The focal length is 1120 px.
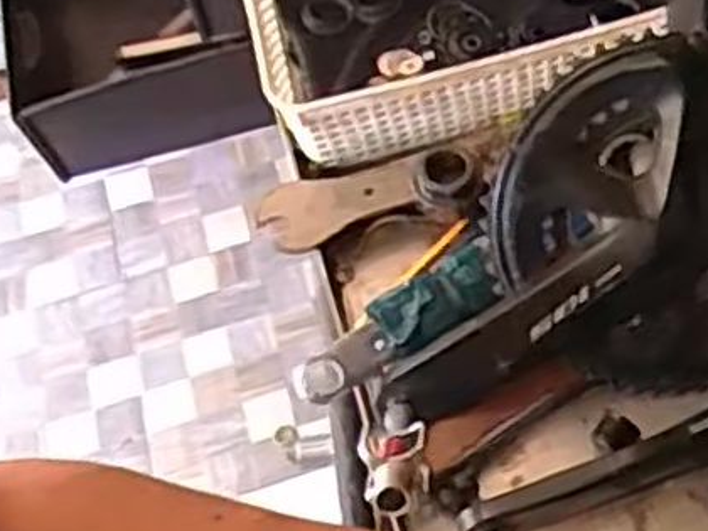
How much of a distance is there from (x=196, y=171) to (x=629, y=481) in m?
1.329

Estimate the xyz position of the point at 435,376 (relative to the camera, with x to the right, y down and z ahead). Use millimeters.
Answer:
(43, 58, 587)

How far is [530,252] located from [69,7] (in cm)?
94.2

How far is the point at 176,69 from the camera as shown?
118.9 cm

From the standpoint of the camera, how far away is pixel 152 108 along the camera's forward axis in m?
1.209

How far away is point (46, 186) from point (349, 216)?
128.0 cm

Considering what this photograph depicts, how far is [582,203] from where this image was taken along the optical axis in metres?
0.572

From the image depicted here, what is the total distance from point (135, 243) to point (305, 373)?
4.035ft

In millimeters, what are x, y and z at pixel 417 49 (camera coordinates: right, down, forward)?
(42, -142, 741)

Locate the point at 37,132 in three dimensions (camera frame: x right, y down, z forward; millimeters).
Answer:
(-315, -135, 1219)

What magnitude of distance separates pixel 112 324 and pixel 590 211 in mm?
1276

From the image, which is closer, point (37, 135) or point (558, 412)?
point (558, 412)

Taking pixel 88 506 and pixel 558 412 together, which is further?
pixel 558 412

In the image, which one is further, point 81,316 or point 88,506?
point 81,316

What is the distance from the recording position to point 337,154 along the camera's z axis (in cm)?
70.6

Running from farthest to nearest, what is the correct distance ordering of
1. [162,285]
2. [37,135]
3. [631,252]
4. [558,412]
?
[162,285], [37,135], [558,412], [631,252]

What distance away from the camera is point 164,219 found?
179.6cm

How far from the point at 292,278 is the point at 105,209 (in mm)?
347

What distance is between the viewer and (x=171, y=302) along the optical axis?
1.734 meters

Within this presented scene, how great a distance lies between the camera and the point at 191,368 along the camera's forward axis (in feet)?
5.551

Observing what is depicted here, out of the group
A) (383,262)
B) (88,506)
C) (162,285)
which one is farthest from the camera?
(162,285)

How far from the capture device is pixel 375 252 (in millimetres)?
715

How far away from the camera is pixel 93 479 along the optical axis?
1.366 feet
